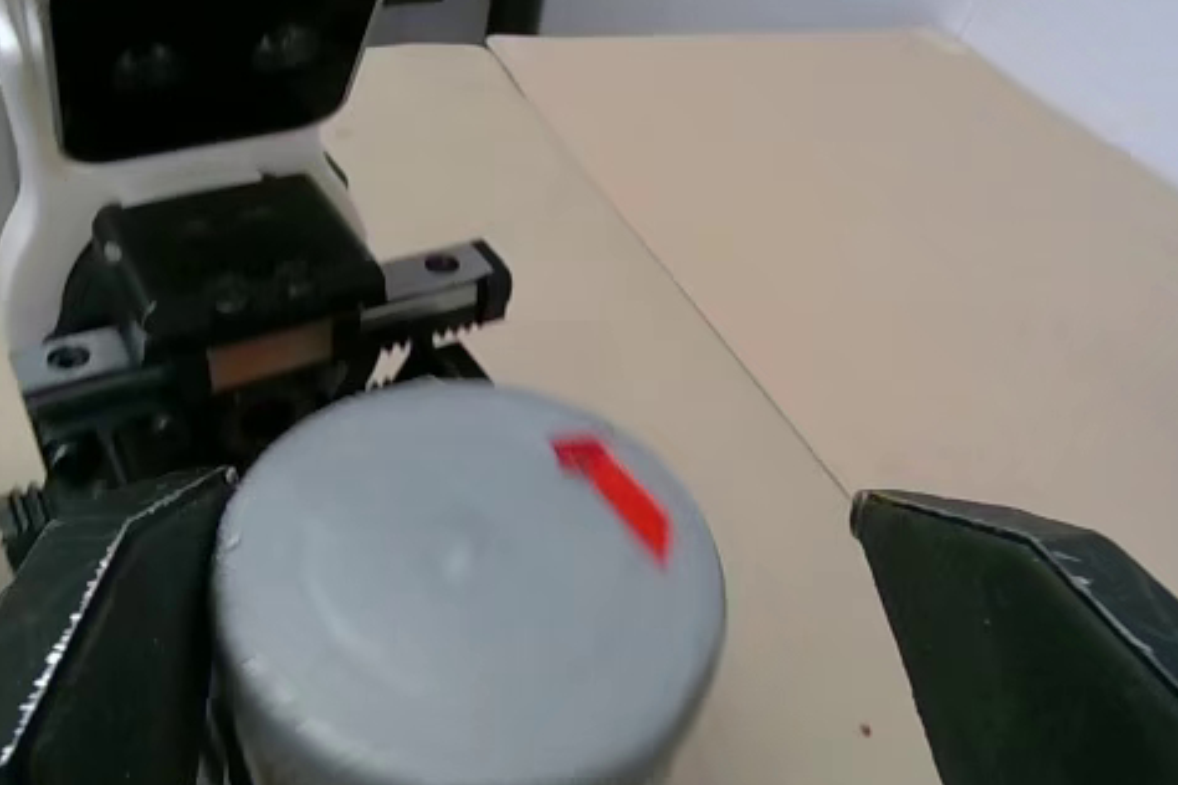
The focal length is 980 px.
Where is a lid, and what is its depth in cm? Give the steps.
Location: (468, 592)
Edges: (214, 602), (721, 602)
Span in pixels = 721 − 214 = 507 px
Real span ≈ 4.6 cm
Distance = focal length × real span ÷ span in pixels = 980 × 4.6 ÷ 507 = 8.9 cm
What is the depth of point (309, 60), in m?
0.141
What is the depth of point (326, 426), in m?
0.104
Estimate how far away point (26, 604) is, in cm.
6.7
